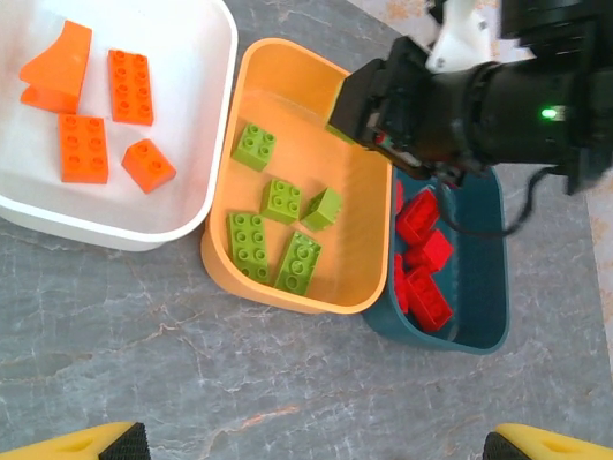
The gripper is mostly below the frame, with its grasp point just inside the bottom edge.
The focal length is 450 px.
how much sideways and how much vertical for the gripper to target the orange lego near x=53, y=75
(Unit: inches)
Left: 7.6 inches and up: 2.4 inches
Forward distance along the approach axis, fingertips to the orange lego near x=53, y=75 in inches?
Approximately 11.4 inches
is the gripper right of the orange rectangular brick near x=83, y=152
(yes/no)
Yes
Tell me how the hand must move, in its own frame, to be at the white container near x=1, y=141. (Unit: inches)
Left: 9.0 inches, up: 0.8 inches and forward: 10.4 inches
